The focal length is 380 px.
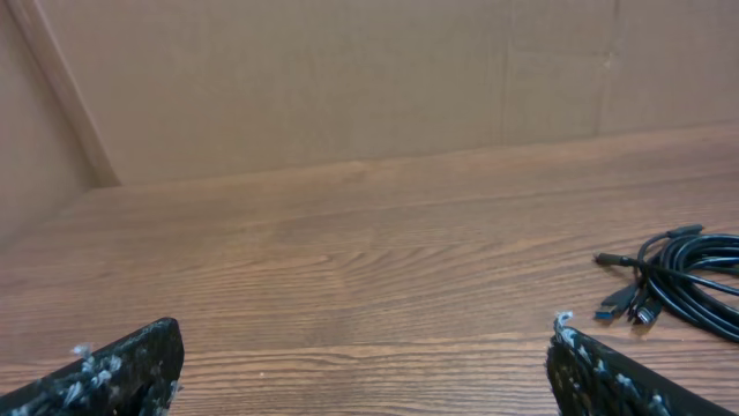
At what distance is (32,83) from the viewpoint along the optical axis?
0.594 m

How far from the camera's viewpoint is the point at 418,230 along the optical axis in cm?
42.8

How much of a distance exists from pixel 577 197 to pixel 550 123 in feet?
0.627

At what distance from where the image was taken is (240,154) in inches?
25.09

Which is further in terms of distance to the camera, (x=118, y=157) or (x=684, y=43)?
(x=118, y=157)

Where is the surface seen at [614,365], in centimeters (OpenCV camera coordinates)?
(4.7, 3.0, 7.2)

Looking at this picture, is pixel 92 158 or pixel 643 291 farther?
pixel 92 158

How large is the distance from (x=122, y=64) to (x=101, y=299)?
37.7 cm

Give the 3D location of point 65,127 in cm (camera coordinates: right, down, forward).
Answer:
(-51.9, -13.8, 63.0)

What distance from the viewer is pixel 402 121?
59.7 centimetres

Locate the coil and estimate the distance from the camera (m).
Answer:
(681, 272), 0.302 m

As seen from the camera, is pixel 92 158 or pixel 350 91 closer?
pixel 350 91

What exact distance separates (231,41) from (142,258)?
32.9 cm

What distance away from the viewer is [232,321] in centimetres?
34.2

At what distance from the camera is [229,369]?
0.297 metres

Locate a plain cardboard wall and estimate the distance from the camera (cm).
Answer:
[345,80], 56.8 cm

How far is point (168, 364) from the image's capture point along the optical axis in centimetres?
8.9

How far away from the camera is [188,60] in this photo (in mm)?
565

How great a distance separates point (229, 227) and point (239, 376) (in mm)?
245
